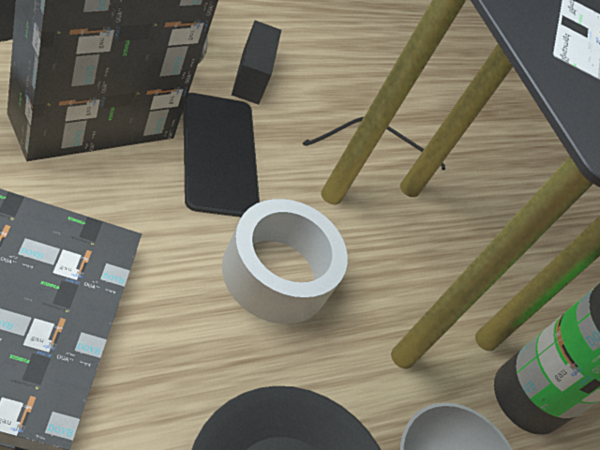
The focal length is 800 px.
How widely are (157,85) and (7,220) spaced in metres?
0.180

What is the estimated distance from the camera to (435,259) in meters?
0.828

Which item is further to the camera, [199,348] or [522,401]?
[522,401]

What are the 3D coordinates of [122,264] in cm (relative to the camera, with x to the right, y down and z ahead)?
(-14.9, 3.3, 66.6)

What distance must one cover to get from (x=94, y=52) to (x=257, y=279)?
0.232m

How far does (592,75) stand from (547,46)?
3.9 cm

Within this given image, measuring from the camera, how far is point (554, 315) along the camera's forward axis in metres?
0.839

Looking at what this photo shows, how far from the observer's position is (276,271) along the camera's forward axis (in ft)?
2.460

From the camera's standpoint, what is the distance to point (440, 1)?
0.629 meters

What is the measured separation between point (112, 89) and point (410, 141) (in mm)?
365

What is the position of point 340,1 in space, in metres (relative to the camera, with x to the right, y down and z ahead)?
(0.053, -0.292, 1.040)

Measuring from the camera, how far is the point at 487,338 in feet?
2.519

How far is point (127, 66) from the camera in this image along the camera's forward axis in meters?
0.683

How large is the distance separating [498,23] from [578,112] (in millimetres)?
89

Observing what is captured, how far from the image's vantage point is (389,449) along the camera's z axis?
2.232ft

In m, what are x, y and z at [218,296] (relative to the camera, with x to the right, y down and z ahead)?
(-0.073, 0.064, 0.712)

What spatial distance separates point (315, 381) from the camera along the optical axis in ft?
2.279

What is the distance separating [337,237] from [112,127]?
0.767ft

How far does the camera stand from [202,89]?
2.818ft
